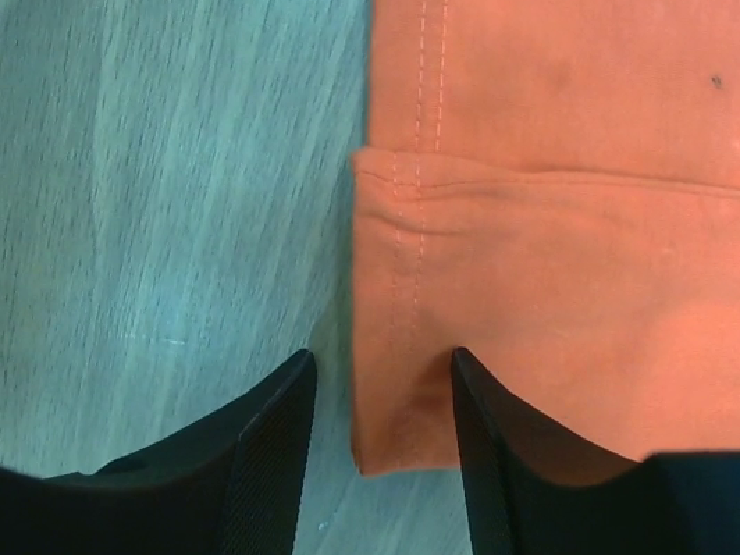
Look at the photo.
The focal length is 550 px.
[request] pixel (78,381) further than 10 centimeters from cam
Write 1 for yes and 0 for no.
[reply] 1
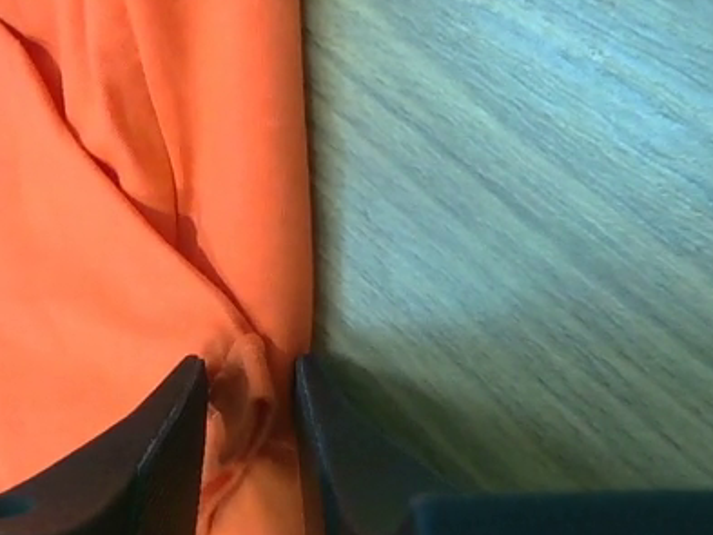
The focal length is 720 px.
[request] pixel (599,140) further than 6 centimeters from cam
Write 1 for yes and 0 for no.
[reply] 1
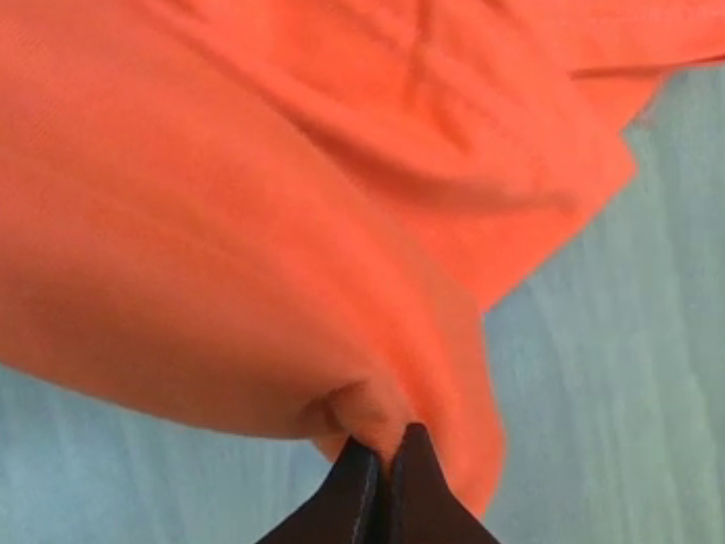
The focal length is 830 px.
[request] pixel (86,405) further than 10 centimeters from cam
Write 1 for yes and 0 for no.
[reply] 1
